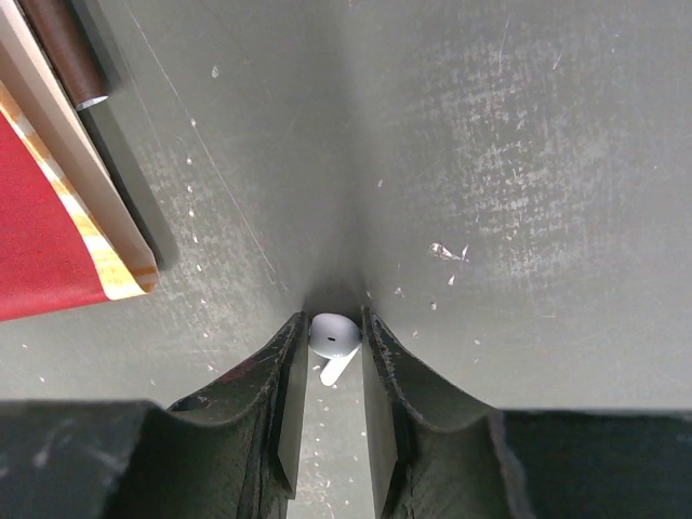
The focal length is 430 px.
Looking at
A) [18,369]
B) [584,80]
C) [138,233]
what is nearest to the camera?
[584,80]

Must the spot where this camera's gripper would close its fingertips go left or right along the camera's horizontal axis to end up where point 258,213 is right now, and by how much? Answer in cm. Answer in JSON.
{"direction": "left", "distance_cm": 2.4}

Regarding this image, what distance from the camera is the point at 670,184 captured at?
12.5 centimetres

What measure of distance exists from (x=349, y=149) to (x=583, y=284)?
0.294 feet

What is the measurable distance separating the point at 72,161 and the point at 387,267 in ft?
0.326

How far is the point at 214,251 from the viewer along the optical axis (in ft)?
0.468

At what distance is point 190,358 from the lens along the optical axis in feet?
0.536

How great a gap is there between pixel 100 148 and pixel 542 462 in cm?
14.2

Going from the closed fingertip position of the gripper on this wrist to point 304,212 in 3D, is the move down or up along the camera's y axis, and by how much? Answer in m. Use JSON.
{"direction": "up", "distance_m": 0.036}

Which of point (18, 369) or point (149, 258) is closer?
point (149, 258)

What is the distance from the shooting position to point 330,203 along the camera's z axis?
0.133m

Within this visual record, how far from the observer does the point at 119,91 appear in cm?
12.1

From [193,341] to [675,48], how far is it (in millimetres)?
175

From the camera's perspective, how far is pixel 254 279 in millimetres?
147

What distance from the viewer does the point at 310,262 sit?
14.2 cm

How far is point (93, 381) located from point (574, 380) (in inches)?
7.47

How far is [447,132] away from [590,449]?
0.104 m

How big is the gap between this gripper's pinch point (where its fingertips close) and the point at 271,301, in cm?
2.3

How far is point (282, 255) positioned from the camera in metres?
0.142

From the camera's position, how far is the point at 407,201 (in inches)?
5.17

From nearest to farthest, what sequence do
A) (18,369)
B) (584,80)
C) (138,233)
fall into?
1. (584,80)
2. (138,233)
3. (18,369)

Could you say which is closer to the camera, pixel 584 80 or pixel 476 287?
pixel 584 80

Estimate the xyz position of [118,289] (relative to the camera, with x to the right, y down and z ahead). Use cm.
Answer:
(-7.2, 0.8, 13.4)

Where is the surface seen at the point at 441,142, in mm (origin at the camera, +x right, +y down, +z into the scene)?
(28, -35, 123)

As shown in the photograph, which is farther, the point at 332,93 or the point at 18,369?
the point at 18,369

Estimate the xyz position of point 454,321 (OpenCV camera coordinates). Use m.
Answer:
(0.038, 0.021, 0.149)

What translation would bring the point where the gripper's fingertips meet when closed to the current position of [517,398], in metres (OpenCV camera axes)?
(0.070, 0.032, 0.014)
